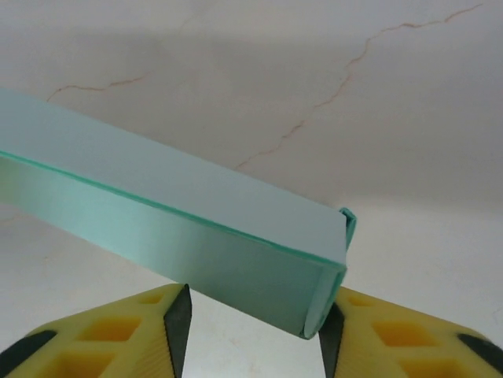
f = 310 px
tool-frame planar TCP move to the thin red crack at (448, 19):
4.9 inches right; 3.2 inches up
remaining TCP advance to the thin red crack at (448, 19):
6.2 inches
